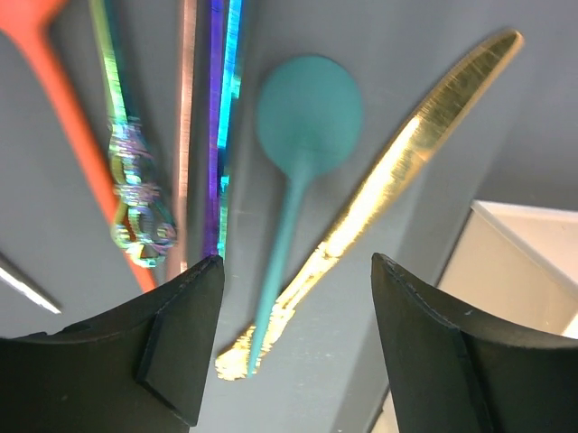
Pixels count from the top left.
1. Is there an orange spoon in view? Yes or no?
Yes.
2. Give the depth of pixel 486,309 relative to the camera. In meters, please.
0.159 meters.
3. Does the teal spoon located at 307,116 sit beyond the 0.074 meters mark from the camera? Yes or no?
Yes.
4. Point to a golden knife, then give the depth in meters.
403,167, 0.158 meters
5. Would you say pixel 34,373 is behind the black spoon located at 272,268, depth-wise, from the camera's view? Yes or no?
Not in frame.
